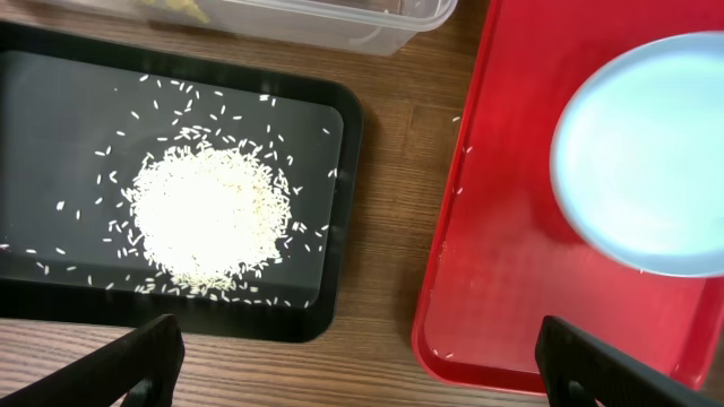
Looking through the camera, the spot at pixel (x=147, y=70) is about 26 centimetres away.
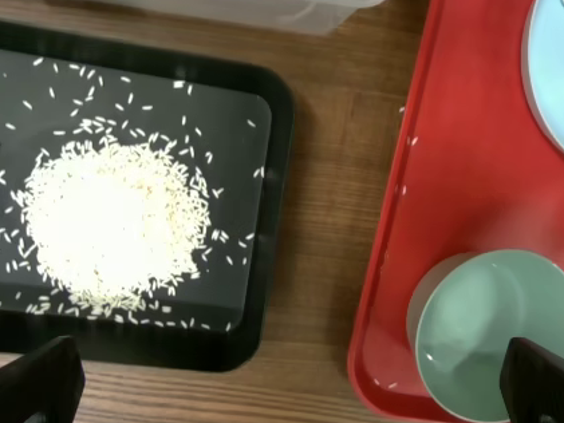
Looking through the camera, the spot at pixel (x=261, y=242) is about 30 centimetres away.
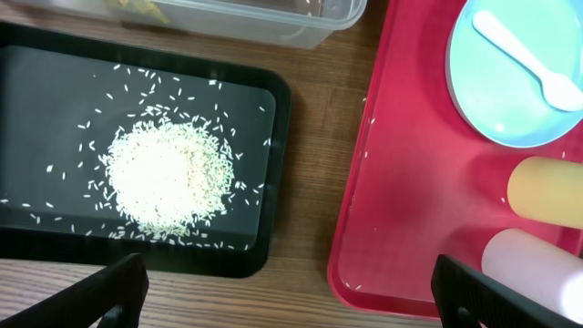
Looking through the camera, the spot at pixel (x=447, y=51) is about 31 centimetres away.
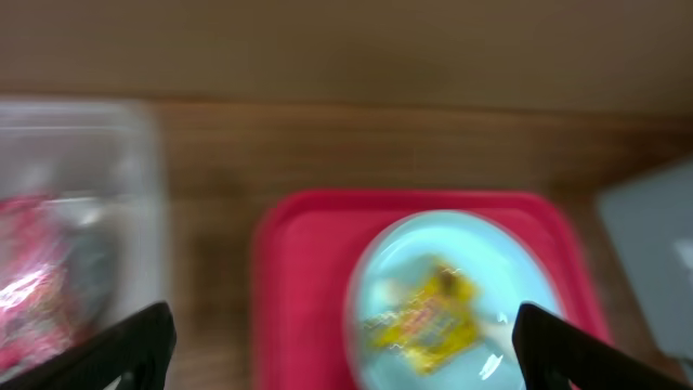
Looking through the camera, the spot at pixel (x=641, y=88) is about 40 centimetres away.
